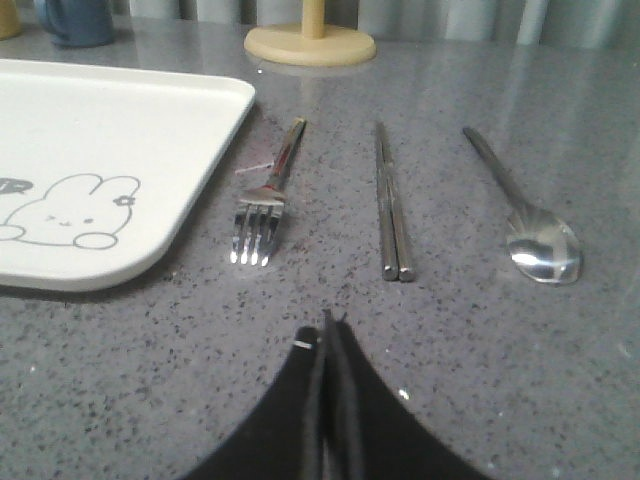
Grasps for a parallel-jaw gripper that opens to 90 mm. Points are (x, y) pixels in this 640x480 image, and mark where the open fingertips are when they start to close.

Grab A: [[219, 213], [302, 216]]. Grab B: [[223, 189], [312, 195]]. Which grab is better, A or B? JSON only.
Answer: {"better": "A", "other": "slips"}

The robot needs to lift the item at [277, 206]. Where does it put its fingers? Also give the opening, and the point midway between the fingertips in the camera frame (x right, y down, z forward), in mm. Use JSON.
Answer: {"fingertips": [[217, 214], [305, 218]], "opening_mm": 46, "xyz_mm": [-29, -6, 260]}

